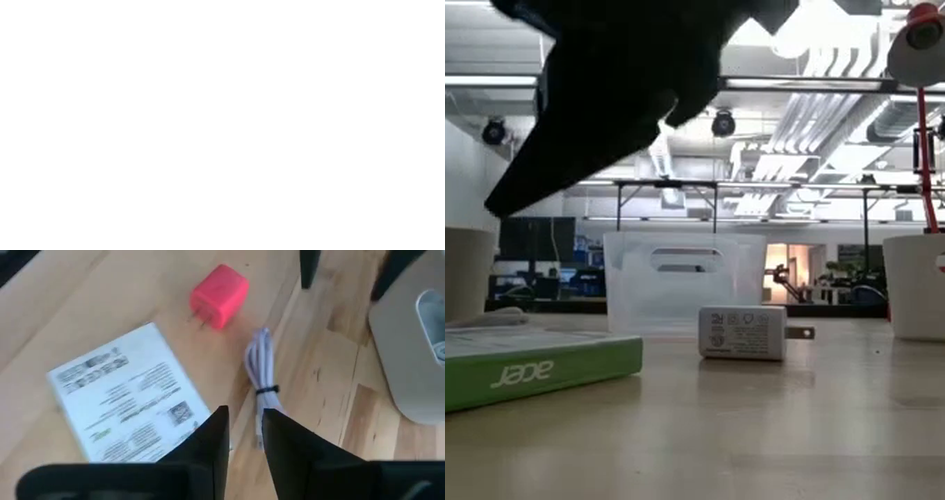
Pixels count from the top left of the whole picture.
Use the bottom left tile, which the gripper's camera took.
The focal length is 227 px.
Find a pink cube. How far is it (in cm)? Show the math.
Position in the image: (219, 295)
Opposite edges: (199, 319), (239, 273)
Size in pixels = sqrt((239 - 199)^2 + (319 - 273)^2) = 61 px
Actual size: about 5.0 cm
Depth = focal length * actual size / size in pixels = 227 * 5.0 / 61 = 18.6 cm
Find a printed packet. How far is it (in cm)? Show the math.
Position in the image: (128, 399)
Opposite edges: (73, 430), (186, 374)
Size in pixels = sqrt((186 - 73)^2 + (430 - 374)^2) = 126 px
Actual size: about 8.1 cm
Depth = focal length * actual size / size in pixels = 227 * 8.1 / 126 = 14.6 cm
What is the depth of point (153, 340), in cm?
16.9
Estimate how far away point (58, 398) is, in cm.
14.9
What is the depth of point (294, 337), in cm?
20.5
